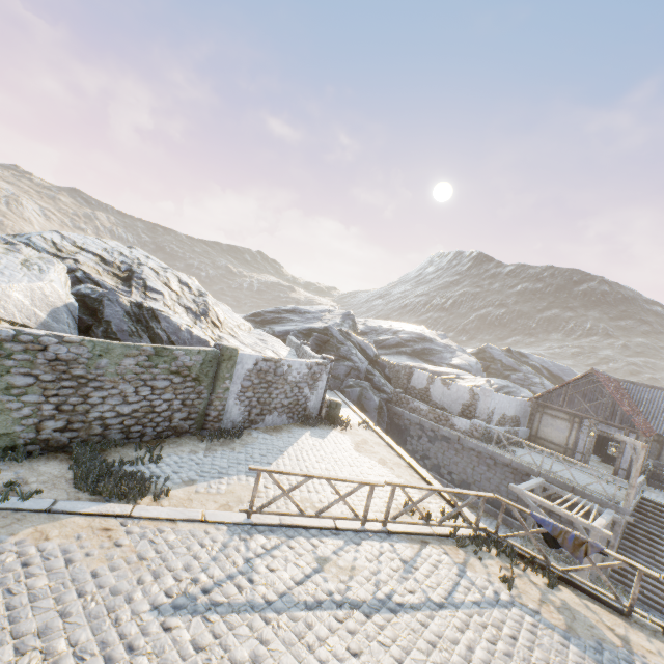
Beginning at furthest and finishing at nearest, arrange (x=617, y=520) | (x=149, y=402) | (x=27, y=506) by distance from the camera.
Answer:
(x=617, y=520)
(x=149, y=402)
(x=27, y=506)

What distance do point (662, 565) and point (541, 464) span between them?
5662 millimetres

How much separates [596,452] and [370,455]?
21.7m

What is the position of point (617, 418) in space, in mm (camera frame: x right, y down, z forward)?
(16990, 5149, 19734)

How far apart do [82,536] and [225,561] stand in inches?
103

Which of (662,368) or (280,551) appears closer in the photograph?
(280,551)

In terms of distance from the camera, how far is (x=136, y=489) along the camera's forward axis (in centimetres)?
752

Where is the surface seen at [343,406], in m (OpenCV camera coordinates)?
(0.75, 4.67, 20.89)

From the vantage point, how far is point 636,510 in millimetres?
16750

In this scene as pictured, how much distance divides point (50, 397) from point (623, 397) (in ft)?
94.6

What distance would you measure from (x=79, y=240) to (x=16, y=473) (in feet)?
49.4

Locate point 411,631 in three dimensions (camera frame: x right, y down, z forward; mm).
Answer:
(1378, 5198, 5766)

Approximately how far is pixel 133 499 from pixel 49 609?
2.70 meters

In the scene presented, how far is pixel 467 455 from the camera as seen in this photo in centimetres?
2019

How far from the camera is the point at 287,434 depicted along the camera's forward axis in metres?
13.7

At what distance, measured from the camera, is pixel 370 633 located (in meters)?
5.54

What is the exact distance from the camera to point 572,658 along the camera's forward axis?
237 inches

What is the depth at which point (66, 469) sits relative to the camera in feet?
25.8

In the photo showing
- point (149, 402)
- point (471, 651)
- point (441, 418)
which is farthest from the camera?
point (441, 418)

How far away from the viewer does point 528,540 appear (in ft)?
53.8

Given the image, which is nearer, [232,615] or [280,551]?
[232,615]

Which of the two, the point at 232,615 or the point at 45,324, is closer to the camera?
the point at 232,615

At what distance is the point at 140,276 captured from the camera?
1722 centimetres
